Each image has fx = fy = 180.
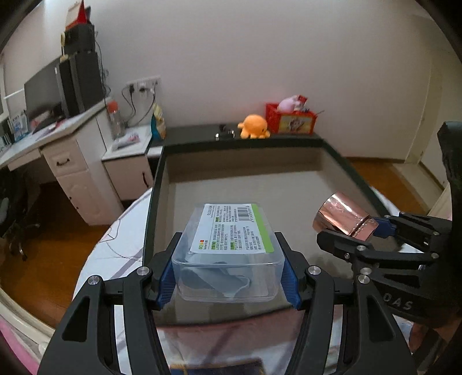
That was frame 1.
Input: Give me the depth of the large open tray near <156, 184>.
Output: 195 millimetres
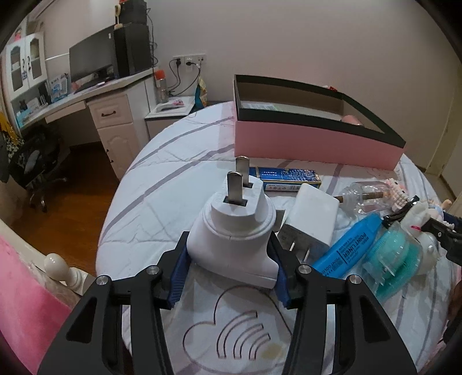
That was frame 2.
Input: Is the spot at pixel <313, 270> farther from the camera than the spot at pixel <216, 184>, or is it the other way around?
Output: the spot at pixel <216, 184>
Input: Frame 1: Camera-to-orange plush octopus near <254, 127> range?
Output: 972 millimetres
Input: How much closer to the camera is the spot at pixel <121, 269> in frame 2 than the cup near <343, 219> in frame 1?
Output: 26 millimetres
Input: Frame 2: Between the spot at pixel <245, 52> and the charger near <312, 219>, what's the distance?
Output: 1312 millimetres
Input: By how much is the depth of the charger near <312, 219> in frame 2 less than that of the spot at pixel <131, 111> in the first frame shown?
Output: 904 millimetres
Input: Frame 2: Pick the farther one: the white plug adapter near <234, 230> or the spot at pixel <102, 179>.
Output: the spot at pixel <102, 179>
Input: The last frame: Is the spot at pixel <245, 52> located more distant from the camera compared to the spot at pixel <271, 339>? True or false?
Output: true
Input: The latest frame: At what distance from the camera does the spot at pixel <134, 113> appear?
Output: 843 millimetres
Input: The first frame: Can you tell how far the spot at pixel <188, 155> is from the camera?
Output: 256 millimetres
